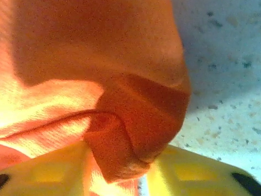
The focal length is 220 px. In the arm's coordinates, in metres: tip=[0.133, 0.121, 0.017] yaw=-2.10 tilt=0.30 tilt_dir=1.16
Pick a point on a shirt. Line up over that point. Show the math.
Shirt: at (75, 7)
Going straight down, the gripper lands at: (118, 151)
Offset right in the picture ≈ -0.016 m
Offset up in the picture ≈ 0.059 m
Picture right, in the arm's axes = (cos(yaw), sin(yaw)) = (cos(-2.10), sin(-2.10)) = (-0.505, -0.863)
Picture up, in the arm's axes = (-sin(yaw), cos(yaw)) = (0.863, -0.505)
Move = offset right × picture right + offset up × picture up = -0.016 × (-0.505, -0.863) + 0.059 × (0.863, -0.505) = (0.059, -0.016) m
Goal = tip + move = (0.133, 0.121) + (0.059, -0.016) = (0.192, 0.105) m
Length of the move = √(0.059² + (-0.016)²) = 0.061 m
Lined up to begin with (within 0.02 m)? 0.061 ≥ 0.02, so no
